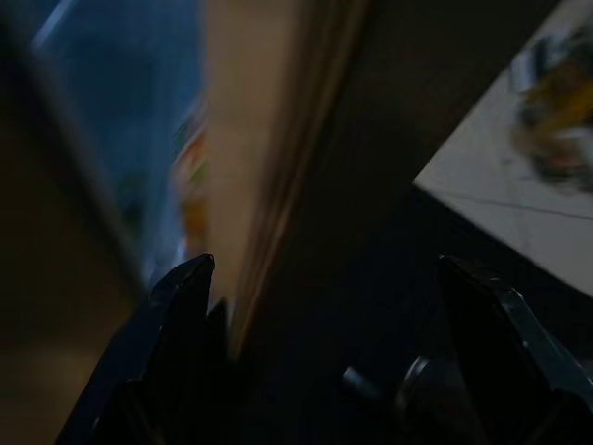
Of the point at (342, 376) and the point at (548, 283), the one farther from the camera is the point at (548, 283).
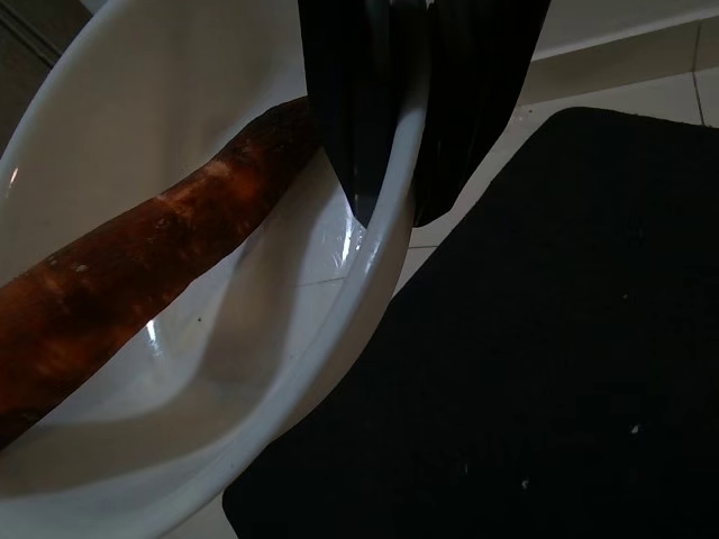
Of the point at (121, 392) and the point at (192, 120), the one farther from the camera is the point at (192, 120).
